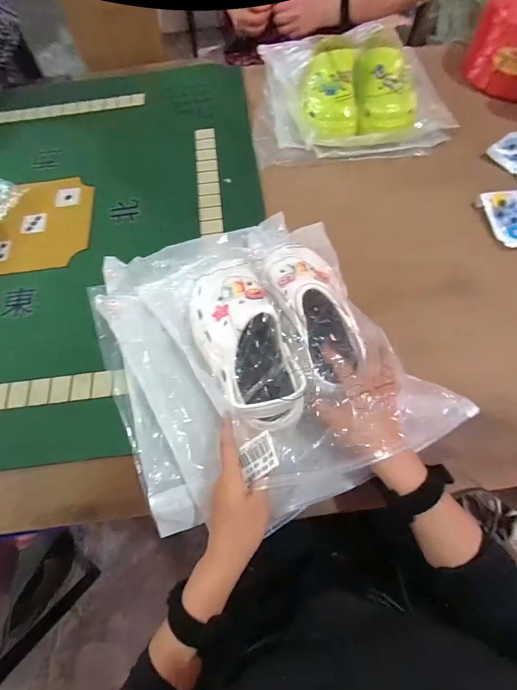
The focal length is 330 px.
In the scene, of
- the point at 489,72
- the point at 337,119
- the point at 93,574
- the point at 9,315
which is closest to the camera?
the point at 9,315

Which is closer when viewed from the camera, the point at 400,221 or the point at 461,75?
the point at 400,221

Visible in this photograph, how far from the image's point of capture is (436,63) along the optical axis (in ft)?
2.363

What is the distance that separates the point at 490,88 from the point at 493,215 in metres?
0.332

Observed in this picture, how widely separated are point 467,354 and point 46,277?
2.305ft

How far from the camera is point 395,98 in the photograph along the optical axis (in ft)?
1.943

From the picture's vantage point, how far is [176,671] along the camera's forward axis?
29.5cm

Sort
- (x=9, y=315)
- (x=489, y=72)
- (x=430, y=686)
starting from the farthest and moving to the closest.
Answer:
(x=489, y=72)
(x=9, y=315)
(x=430, y=686)

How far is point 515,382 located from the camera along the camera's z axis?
501 mm

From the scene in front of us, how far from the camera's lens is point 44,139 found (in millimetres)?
701

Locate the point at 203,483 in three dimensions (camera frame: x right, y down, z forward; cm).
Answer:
(-6.9, 17.3, 41.6)

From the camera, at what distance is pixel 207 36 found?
64.99 inches

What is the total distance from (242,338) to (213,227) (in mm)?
286

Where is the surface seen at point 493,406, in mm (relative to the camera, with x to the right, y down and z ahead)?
(351, 92, 497)

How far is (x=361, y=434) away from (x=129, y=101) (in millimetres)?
828

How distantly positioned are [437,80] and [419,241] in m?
0.415

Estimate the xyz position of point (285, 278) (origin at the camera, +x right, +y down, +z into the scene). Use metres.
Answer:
(0.035, -0.088, 0.442)

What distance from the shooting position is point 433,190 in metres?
0.604

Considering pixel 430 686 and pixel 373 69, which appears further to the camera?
pixel 373 69

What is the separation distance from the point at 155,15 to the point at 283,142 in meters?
1.815

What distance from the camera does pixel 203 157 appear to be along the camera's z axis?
639 millimetres

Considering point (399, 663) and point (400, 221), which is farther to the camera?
point (400, 221)

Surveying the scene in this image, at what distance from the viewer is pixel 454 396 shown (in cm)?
38.2
